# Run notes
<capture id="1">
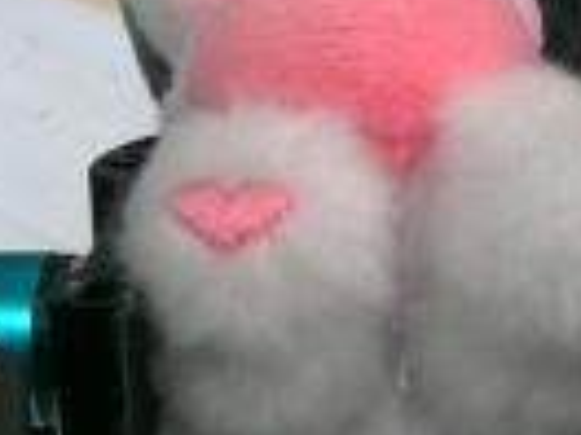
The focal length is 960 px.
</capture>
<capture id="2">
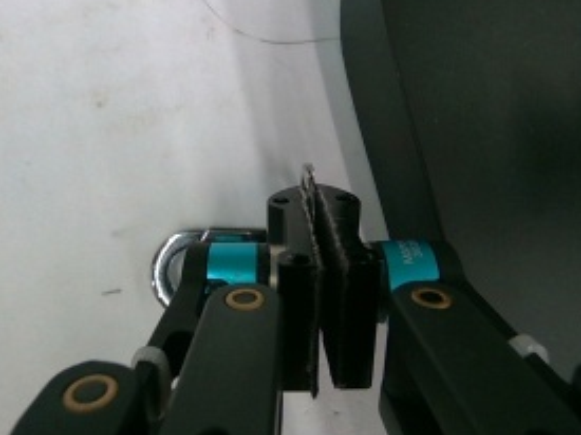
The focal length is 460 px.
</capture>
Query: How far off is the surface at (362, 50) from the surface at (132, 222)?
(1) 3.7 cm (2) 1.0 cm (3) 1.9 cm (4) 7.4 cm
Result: 4
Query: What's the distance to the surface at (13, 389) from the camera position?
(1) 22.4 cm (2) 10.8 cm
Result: 2
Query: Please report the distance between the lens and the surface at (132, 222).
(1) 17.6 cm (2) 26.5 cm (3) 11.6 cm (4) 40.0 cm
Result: 3
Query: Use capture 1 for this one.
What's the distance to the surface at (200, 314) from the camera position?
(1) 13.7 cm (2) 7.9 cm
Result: 2
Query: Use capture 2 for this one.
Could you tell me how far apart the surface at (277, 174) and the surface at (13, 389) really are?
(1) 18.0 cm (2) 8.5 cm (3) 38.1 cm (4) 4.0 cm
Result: 2
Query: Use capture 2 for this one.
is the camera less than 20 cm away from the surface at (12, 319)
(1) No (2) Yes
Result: 2
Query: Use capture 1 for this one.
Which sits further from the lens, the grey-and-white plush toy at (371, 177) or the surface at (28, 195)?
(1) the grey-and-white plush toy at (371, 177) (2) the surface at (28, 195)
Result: 2
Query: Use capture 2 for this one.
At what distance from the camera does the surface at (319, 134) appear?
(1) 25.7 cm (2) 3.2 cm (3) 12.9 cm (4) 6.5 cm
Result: 3
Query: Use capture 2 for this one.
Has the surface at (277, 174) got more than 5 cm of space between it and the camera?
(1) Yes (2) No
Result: 1
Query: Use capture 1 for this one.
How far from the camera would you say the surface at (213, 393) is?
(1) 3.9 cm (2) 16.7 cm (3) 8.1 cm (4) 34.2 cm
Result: 3
